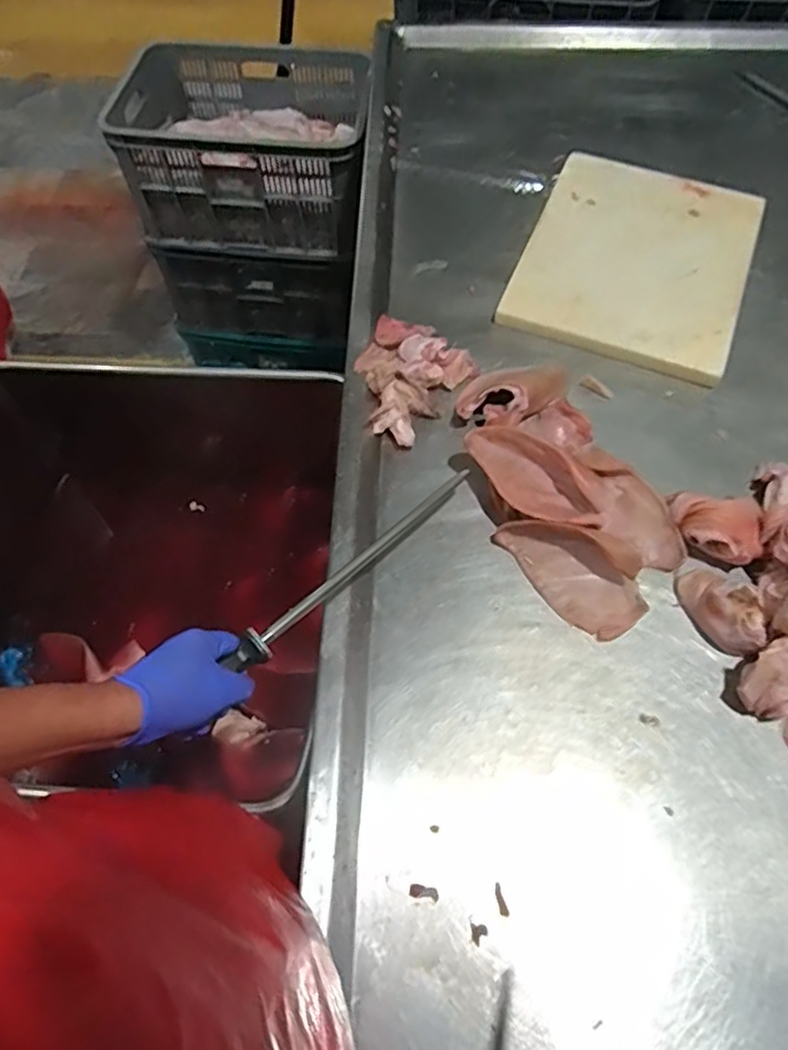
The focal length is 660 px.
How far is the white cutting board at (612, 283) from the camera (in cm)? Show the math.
Edges: (530, 235), (742, 300)
True size ~ 31.4 cm
Size in the image = sqrt((742 - 530)**2 + (300 - 235)**2) = 222 px
Distance = focal length * true size / size in the image = 660 * 31.4 / 222 = 93.4 cm
